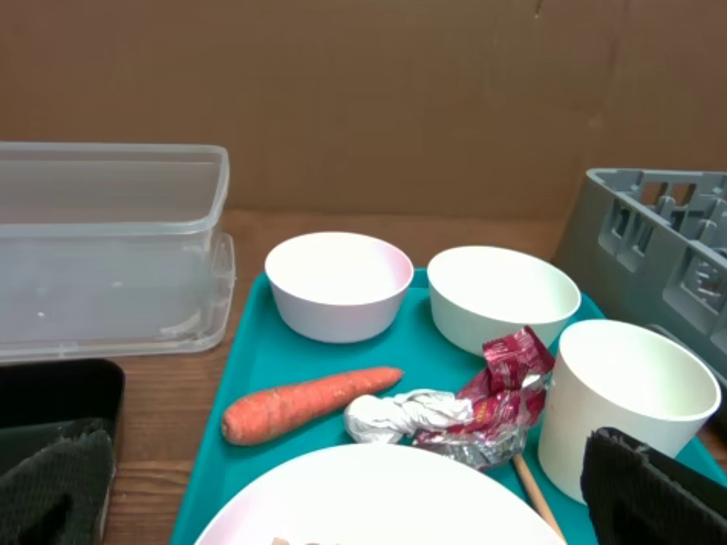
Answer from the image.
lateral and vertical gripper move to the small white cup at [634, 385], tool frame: Right 165 millimeters and down 112 millimeters.
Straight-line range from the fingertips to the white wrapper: 203 millimeters.
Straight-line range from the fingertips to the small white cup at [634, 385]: 253 millimeters.
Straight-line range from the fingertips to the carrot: 208 millimeters.
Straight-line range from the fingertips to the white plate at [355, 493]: 188 millimeters.
